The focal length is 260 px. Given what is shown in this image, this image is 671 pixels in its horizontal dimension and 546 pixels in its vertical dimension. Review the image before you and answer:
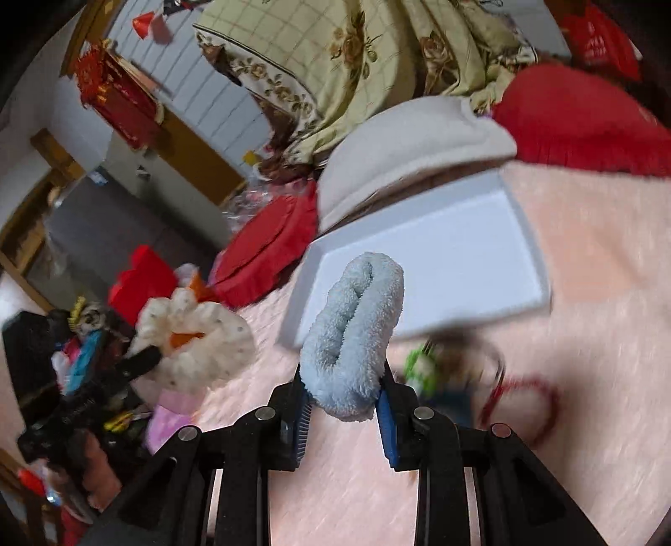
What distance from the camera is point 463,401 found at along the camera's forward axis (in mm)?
185

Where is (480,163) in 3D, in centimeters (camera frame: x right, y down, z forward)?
(22.8, -21.5, 32.6)

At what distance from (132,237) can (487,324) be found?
1.62m

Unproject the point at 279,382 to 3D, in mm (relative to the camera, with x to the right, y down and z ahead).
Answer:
(-83, 120, 347)

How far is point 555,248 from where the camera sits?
188mm

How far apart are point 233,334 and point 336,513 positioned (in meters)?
0.20

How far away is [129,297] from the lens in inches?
19.79

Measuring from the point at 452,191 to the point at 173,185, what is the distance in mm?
1751

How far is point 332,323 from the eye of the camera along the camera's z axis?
0.11m

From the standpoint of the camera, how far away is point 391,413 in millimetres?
79

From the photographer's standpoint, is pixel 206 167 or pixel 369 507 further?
pixel 206 167

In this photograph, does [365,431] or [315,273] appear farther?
[315,273]

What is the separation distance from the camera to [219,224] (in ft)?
5.23

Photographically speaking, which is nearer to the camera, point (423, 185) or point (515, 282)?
point (515, 282)

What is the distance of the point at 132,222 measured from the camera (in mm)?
1101

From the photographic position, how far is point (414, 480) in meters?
0.17

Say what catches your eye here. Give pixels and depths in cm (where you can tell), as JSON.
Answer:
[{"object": "cream scrunchie", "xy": [196, 344]}, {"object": "red bead bracelet", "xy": [524, 403]}, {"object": "white box", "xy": [444, 261], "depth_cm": 28.2}, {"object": "fluffy light-blue scrunchie", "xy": [355, 328], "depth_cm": 10.5}]

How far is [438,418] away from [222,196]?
1.63m
